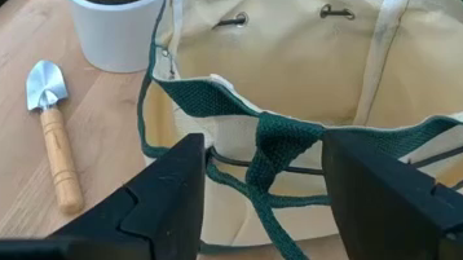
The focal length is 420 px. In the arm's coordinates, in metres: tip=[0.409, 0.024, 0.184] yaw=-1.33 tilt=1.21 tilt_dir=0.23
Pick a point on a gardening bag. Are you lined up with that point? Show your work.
Gardening bag: at (323, 95)
Where the gripper would land if it went straight down: below the picture
Offset right in the picture: about 0.061 m
Offset up in the picture: about 0.133 m
Picture right, in the arm's axes = (cos(yaw), sin(yaw)) = (cos(-1.33), sin(-1.33)) = (0.238, -0.971)
Picture up, in the arm's axes = (-sin(yaw), cos(yaw)) = (0.971, 0.238)
Move = offset right * picture right + offset up * picture up = 0.061 * (0.238, -0.971) + 0.133 * (0.971, 0.238) = (0.144, -0.028) m
Goal = tip + move = (0.409, 0.024) + (0.144, -0.028) = (0.553, -0.004) m
Length of the move = sqrt(0.144^2 + (-0.028)^2) = 0.147 m
Lined up (within 0.02 m)? 0.147 >= 0.02, so no
